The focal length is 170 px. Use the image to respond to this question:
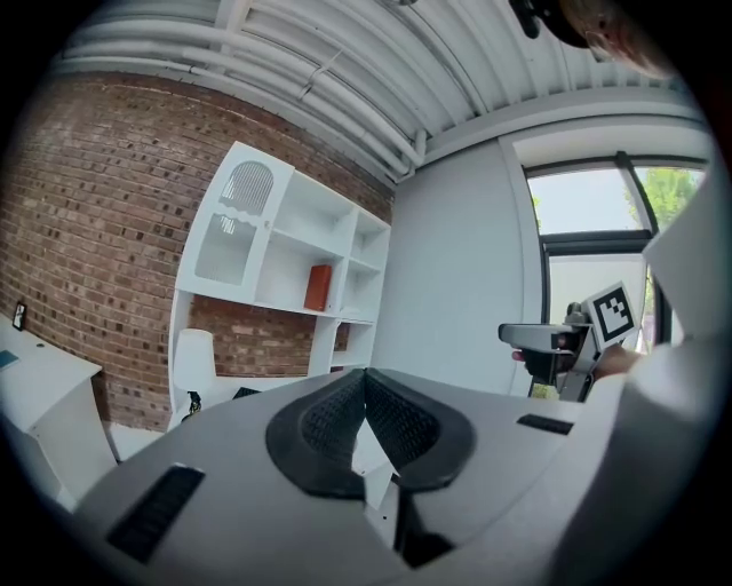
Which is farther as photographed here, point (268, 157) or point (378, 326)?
point (378, 326)

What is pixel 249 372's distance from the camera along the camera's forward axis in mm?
824

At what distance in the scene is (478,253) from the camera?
951 millimetres

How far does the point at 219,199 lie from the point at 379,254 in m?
0.911

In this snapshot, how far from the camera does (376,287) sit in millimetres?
1080

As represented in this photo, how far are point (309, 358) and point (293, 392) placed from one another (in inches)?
43.96

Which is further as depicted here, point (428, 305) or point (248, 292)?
point (428, 305)

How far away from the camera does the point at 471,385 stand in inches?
32.41

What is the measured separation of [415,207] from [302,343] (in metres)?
1.403

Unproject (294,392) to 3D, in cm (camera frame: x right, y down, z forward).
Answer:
(-3.7, 5.3, 7.8)

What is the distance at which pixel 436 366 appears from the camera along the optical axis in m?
1.005

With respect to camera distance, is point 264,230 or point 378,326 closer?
point 264,230

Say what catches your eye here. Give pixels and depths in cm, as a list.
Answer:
- red book (318, 287): 91.8 cm

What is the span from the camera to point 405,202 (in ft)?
4.918

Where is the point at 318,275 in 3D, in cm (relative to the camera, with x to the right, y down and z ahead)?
(-26.1, -8.5, 94.3)

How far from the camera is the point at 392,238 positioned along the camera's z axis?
60.27 inches

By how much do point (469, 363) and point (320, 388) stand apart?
3.503 ft

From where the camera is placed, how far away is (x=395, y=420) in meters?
0.077
